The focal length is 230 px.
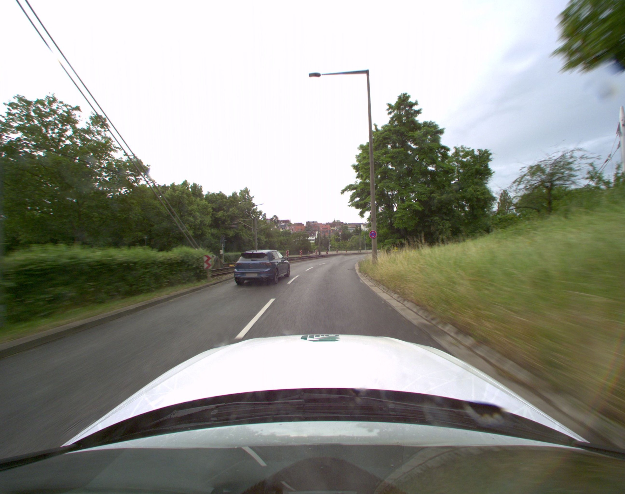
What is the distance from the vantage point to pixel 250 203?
51.3 m

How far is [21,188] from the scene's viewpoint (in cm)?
2165

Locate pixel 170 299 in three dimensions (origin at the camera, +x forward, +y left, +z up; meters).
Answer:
(7.11, 4.46, -1.60)

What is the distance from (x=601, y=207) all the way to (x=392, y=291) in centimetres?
1053

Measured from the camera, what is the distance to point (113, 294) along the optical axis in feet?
23.1

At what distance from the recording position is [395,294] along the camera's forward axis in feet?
21.5

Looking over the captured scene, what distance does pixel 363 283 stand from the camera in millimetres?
9517

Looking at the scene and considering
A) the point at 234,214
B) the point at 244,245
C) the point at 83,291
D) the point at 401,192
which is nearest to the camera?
the point at 83,291

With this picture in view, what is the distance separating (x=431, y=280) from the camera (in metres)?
4.95

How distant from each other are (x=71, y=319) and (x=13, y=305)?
1451 millimetres

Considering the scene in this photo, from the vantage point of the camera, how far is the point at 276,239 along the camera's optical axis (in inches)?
2329

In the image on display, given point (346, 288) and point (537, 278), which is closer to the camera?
point (537, 278)

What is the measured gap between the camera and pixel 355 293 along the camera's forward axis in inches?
301

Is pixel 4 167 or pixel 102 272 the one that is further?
pixel 102 272

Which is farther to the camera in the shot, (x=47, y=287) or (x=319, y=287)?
(x=319, y=287)

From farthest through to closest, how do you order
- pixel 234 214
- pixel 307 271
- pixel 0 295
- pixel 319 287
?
pixel 234 214, pixel 307 271, pixel 319 287, pixel 0 295

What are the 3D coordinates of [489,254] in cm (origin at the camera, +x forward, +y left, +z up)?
(620, -457, -23)

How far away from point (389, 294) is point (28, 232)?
1554 inches

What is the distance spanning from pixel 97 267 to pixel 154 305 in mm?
1872

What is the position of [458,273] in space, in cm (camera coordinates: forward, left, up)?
(574, -347, -67)

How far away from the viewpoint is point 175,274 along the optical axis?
9.47 m

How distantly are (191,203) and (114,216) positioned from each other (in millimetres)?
11517

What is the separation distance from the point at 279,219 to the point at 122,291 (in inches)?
800
